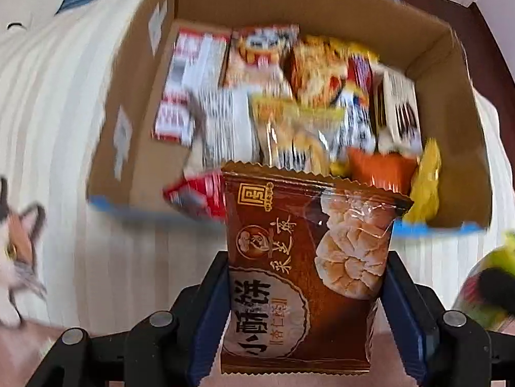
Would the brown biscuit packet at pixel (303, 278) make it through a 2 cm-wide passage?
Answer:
no
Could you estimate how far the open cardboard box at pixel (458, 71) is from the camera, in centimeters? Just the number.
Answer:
32.6
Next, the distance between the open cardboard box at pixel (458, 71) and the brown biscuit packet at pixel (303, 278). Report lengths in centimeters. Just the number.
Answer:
32.5
